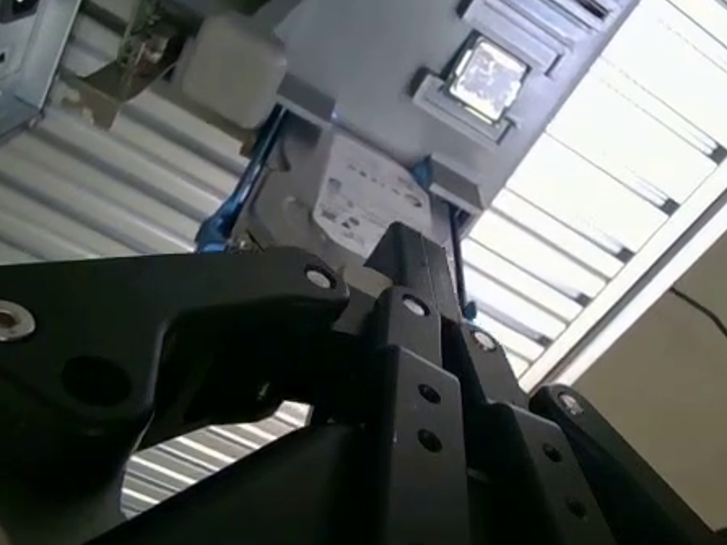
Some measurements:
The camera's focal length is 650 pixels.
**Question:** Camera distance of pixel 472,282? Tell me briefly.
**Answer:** That's 16.2 in.

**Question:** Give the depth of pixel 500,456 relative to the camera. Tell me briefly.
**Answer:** The camera is 3.7 in from pixel 500,456.

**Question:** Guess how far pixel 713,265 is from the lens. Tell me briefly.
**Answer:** Roughly 47.2 in.

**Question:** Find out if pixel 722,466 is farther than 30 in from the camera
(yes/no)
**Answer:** Yes

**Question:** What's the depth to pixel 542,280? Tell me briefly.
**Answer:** Maybe 16.1 in.

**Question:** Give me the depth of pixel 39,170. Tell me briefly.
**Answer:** Around 15.1 in.

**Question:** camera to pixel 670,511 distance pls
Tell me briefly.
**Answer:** 3.7 in.

